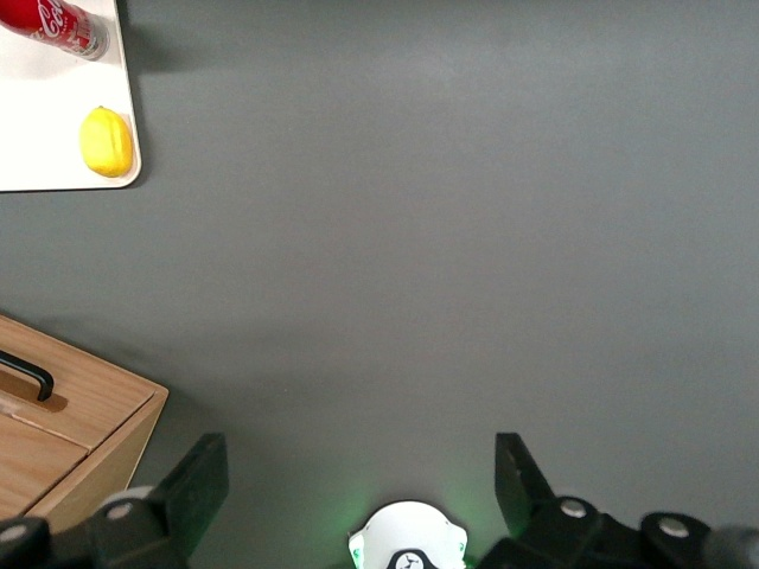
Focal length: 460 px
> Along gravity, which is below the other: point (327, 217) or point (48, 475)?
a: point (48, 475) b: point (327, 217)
b
